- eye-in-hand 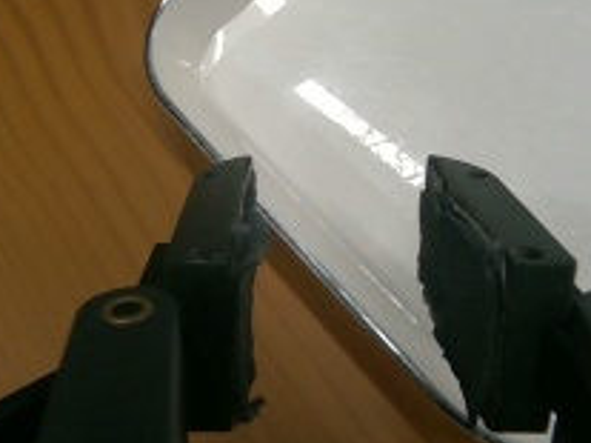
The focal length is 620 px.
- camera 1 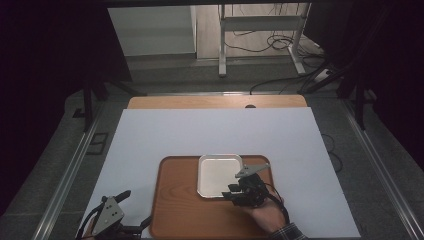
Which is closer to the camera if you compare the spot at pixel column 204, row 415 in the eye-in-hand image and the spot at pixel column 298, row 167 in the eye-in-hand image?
The spot at pixel column 204, row 415 in the eye-in-hand image
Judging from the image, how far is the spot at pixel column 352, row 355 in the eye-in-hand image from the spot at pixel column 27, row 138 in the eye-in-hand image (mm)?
116 millimetres
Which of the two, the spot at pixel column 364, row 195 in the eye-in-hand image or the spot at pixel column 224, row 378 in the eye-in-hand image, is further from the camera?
The spot at pixel column 364, row 195 in the eye-in-hand image
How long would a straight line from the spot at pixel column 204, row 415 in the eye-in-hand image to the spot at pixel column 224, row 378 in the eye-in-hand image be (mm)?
5 millimetres
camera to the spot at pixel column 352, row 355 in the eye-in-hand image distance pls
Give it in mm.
138 millimetres
